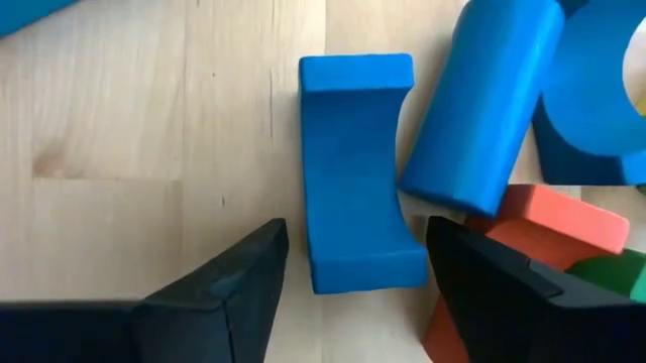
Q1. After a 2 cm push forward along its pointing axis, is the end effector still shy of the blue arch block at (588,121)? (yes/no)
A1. No.

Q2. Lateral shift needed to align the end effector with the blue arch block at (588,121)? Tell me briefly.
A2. Estimate: 7.6 cm right.

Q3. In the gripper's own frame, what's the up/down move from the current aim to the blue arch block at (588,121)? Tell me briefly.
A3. 3.8 cm up in the tool frame.

